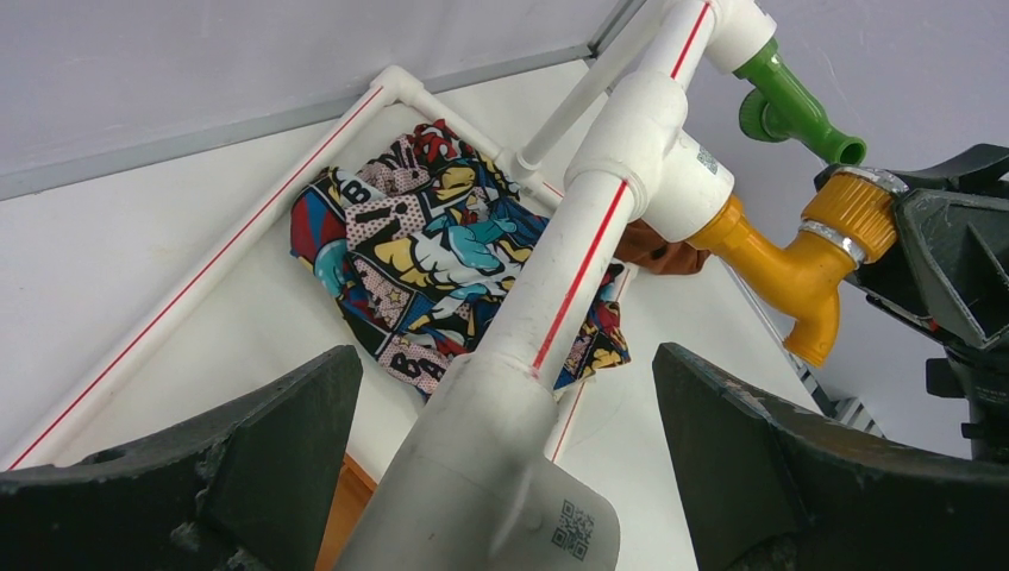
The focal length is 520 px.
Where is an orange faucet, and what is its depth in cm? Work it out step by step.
Position in the image: (846, 237)
Endpoints: (759, 296), (882, 183)
Size in pixels = √((882 - 759)² + (296 - 183)²) = 167 px
Real size ≈ 7.4 cm
Distance = focal length × real size / size in pixels = 520 × 7.4 / 167 = 23.0 cm
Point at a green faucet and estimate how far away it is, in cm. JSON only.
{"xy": [783, 113], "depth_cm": 31.5}
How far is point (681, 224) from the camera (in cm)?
20.8
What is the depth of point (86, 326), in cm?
42.5
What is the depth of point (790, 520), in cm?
7.7
